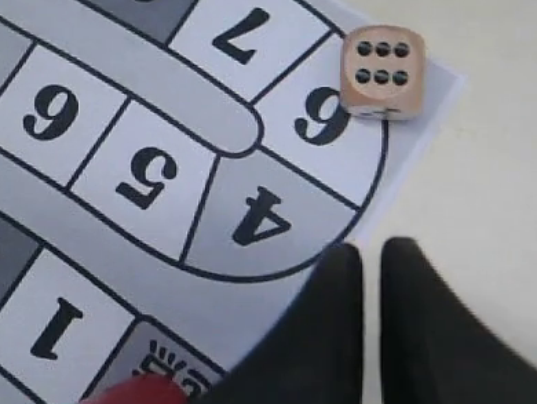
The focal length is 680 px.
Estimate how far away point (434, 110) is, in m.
0.26
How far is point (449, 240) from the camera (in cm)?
25.2
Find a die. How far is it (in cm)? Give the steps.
Pixel: (382, 55)
Opposite edges: (342, 72), (424, 72)
Apparent span = 424 − 342 = 82 px
Real span ≈ 2.9 cm
Depth = focal length × real span / apparent span = 680 × 2.9 / 82 = 24.0 cm
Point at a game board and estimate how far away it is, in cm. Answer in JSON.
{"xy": [138, 160], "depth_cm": 26.8}
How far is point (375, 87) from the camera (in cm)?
23.4
